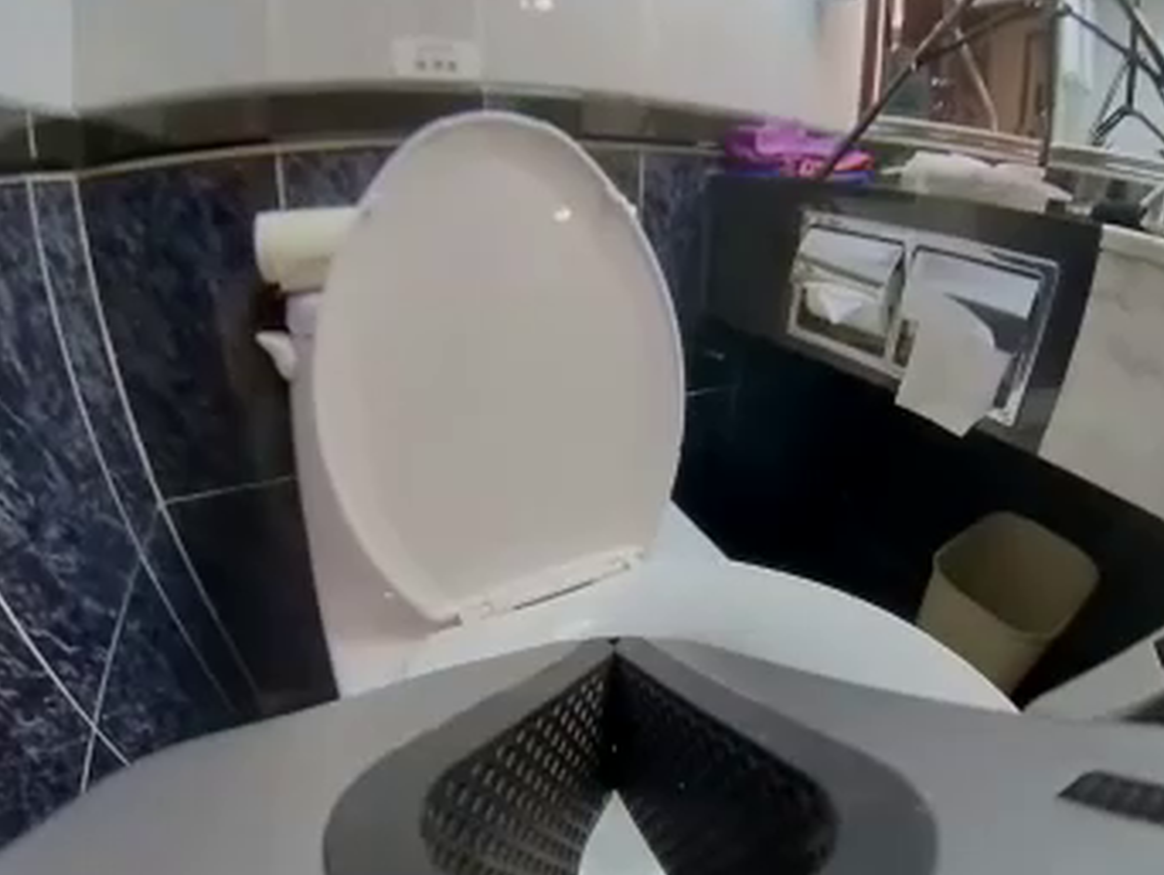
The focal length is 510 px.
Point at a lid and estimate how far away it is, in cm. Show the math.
Location: (498, 362)
Opposite edges: (313, 415), (670, 302)
Apparent span = sqrt((670 - 313)^2 + (415 - 302)^2) = 374 px
True span: about 34.4 cm
Depth = focal length * true span / apparent span = 510 * 34.4 / 374 = 46.9 cm
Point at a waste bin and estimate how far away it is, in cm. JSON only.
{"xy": [1005, 590], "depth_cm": 71.4}
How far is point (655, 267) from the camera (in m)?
0.500
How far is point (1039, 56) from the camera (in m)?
0.691
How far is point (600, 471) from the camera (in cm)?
51.7
